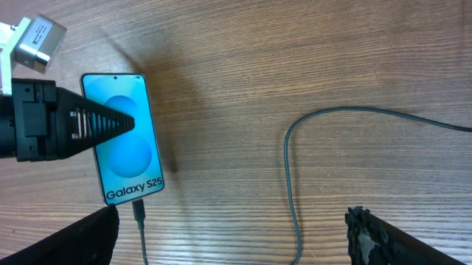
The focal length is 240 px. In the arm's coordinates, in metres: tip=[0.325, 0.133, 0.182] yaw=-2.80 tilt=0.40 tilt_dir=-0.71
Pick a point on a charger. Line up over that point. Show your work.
Charger: at (287, 159)
Going straight down, the gripper lands at: (268, 148)
Gap right in the image ≈ 0.021 m
Gap up in the image ≈ -0.012 m
Image right, in the arm's axes = (cos(yaw), sin(yaw)) = (cos(-2.80), sin(-2.80)) = (-0.942, -0.335)
Image up, in the arm's axes = (-sin(yaw), cos(yaw)) = (0.335, -0.942)
Move = gap right · image right + gap up · image up = 0.021 · (-0.942, -0.335) + (-0.012) · (0.335, -0.942) = (-0.024, 0.004) m
Goal = tip + move = (0.325, 0.133) + (-0.024, 0.004) = (0.301, 0.137) m
Length of the move = √((-0.024)² + 0.004²) = 0.024 m
Already lined up (within 0.02 m)? 0.024 ≥ 0.02, so no
